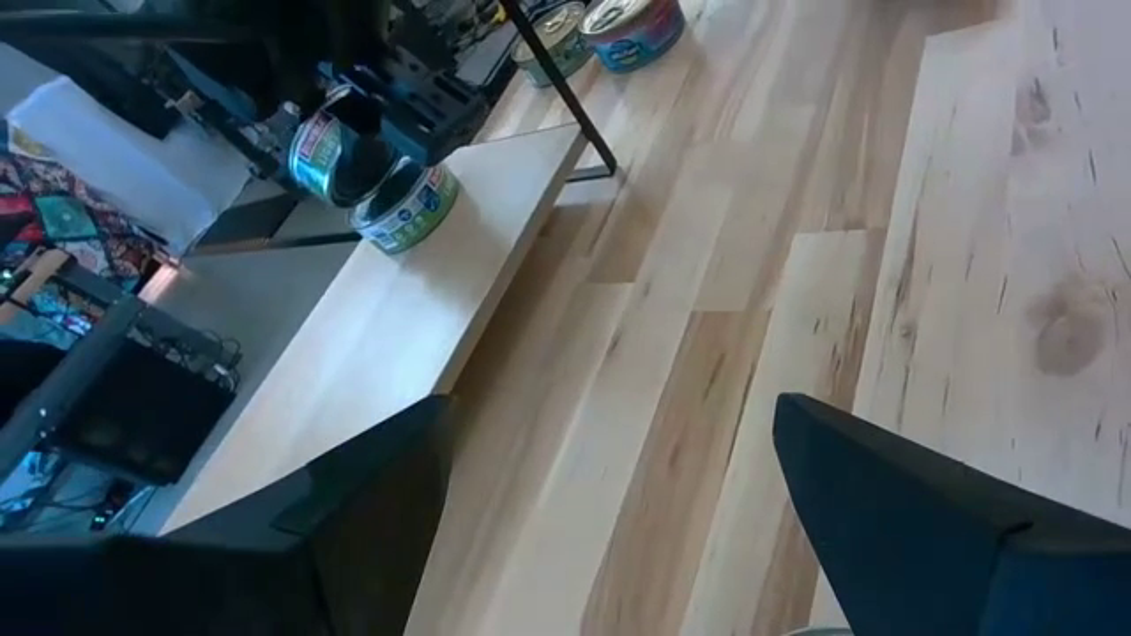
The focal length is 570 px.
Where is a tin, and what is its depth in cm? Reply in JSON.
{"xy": [394, 219], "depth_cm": 41.0}
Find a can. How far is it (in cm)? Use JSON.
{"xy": [559, 34], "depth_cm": 54.8}
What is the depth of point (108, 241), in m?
3.869
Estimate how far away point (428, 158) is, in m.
0.293
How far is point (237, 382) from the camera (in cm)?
272.8
